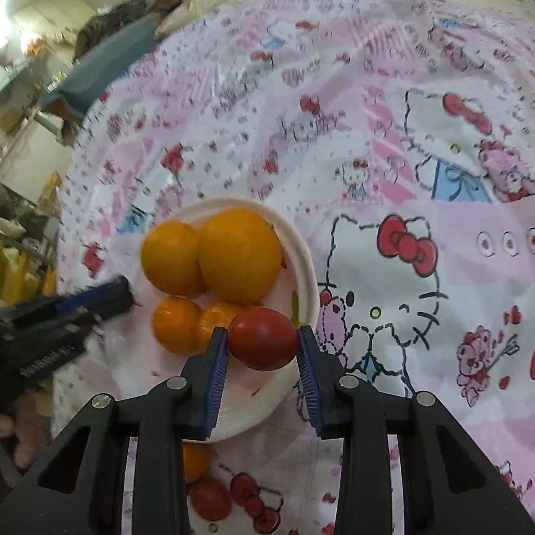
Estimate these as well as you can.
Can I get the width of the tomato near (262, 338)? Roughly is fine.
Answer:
About 31 mm.
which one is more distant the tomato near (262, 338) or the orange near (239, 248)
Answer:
I think the orange.
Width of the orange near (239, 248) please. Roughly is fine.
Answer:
Around 55 mm, I'd say.
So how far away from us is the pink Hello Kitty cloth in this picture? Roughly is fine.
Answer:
Roughly 160 mm from the viewpoint.
